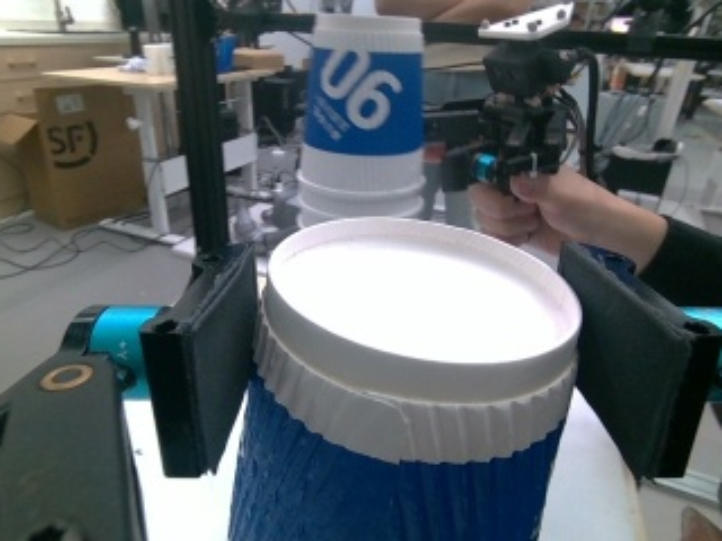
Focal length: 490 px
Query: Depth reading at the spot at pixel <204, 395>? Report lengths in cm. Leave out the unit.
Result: 7.2
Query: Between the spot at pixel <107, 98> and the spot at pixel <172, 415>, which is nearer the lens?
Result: spot at pixel <172, 415>
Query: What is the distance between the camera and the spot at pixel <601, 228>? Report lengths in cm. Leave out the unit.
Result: 35.9
